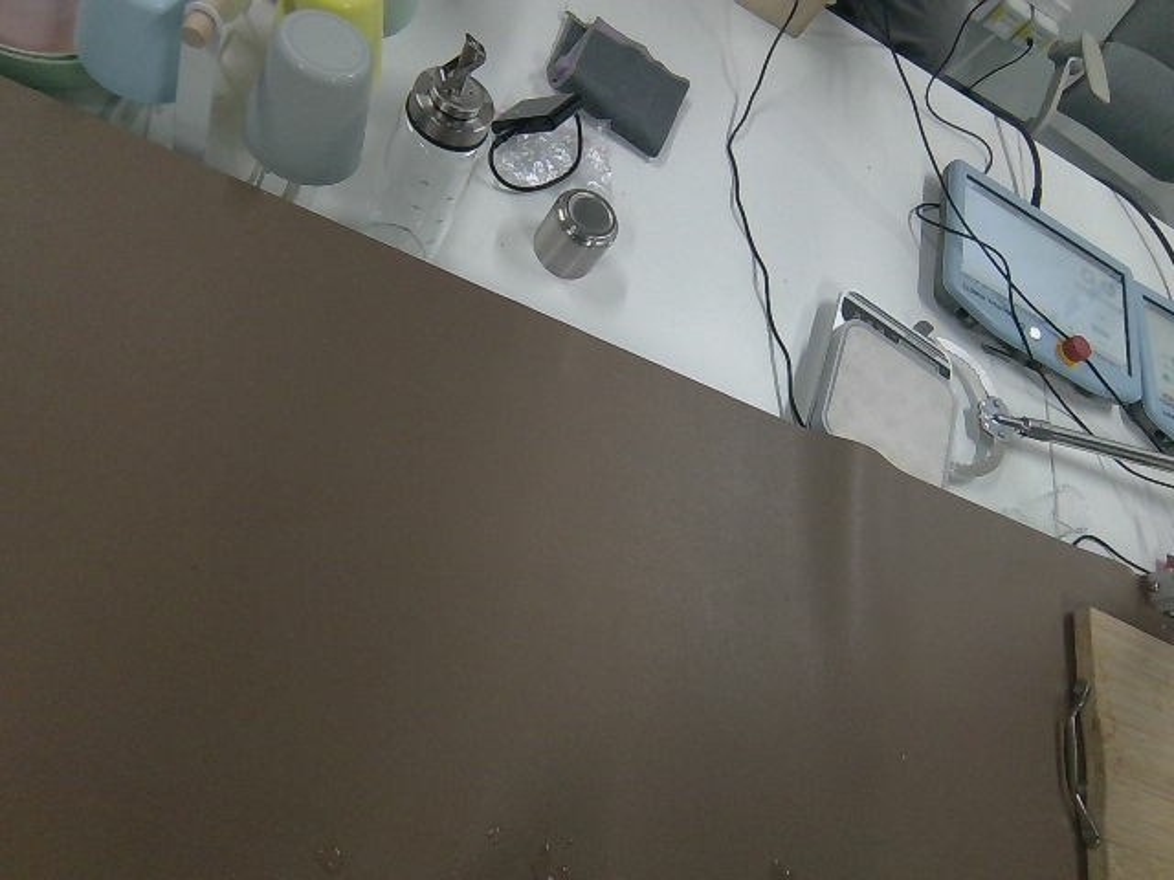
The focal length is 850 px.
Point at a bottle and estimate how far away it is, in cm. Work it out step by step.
Position in the image: (443, 127)
Edge pixels: (399, 127), (475, 158)
Apparent span = √((475 - 399)² + (158 - 127)²) = 82 px
Actual span ≈ 4.9 cm
Depth = focal length × actual span / apparent span = 850 × 4.9 / 82 = 50.8 cm
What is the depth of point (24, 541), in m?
0.38
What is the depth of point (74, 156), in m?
0.46
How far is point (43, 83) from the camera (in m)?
0.53
